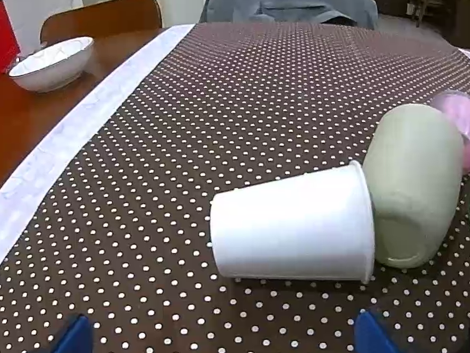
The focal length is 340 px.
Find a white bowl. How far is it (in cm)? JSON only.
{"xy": [54, 66], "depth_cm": 45.8}
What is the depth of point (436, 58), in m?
0.477
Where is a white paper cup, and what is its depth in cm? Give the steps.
Pixel: (306, 227)
Edges: (210, 221), (372, 221)
Span in the image = 372 - 210 = 162 px
Physical span ≈ 8.7 cm
Distance = focal length · physical span / span in the image = 340 · 8.7 / 162 = 18.3 cm
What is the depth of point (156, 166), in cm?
30.4
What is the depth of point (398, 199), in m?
0.170
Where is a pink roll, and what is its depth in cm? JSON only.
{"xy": [454, 103], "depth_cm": 24.7}
